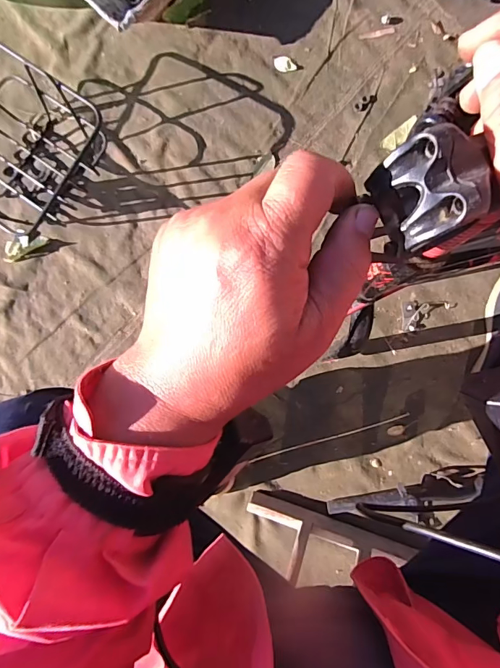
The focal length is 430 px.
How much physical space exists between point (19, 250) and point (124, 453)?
0.770 meters

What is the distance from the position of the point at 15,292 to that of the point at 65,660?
777mm

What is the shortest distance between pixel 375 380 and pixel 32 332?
25.30 inches

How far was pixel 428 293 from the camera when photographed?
745 mm

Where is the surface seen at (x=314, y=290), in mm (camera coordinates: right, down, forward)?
(29, -18, 187)

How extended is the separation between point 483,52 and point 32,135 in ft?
2.857

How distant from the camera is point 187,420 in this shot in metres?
0.195

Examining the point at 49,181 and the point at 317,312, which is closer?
the point at 317,312

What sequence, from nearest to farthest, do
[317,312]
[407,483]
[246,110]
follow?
[317,312]
[407,483]
[246,110]

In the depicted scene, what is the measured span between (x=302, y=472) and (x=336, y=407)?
13.0cm

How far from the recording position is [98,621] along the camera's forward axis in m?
0.180

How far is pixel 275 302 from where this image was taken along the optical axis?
0.172 m

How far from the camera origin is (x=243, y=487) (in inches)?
30.59

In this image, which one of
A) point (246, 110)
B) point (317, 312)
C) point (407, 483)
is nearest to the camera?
point (317, 312)

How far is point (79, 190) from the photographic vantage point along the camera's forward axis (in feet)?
2.726

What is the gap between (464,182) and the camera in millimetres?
164

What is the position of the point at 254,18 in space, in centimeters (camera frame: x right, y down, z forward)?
(1.4, -56.0, 79.5)

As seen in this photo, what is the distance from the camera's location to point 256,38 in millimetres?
797

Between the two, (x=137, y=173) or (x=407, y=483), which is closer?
(x=407, y=483)

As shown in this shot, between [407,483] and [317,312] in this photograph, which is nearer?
[317,312]

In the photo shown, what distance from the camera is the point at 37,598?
0.176 metres

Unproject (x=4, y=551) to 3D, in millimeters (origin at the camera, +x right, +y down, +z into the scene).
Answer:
(-99, 90, 184)

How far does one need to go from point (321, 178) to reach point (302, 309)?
0.052 meters
